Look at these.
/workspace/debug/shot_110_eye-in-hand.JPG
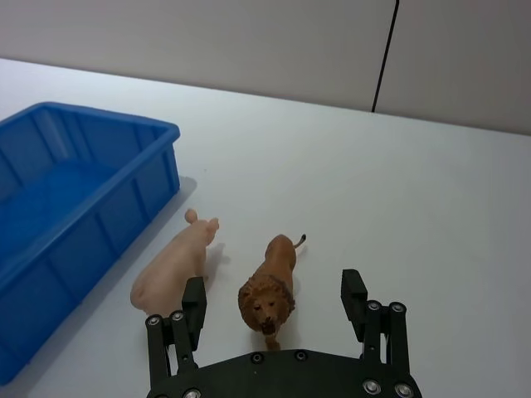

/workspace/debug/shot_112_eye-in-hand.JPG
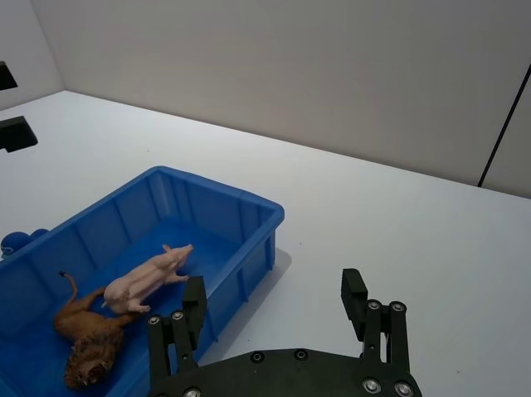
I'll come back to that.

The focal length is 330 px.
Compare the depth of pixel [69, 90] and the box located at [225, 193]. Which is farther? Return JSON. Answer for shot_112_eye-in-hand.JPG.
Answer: {"value": "pixel [69, 90]"}
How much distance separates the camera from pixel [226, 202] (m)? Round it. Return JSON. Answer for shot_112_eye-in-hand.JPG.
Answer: {"value_m": 0.35}
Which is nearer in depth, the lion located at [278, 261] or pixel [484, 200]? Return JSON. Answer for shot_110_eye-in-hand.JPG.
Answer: {"value": "lion located at [278, 261]"}
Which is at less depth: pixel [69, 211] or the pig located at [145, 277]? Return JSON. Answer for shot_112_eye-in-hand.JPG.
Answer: {"value": "pig located at [145, 277]"}
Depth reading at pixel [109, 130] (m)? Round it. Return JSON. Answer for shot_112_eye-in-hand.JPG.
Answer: {"value_m": 0.64}
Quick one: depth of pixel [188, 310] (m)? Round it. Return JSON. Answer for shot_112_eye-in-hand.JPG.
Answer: {"value_m": 0.16}
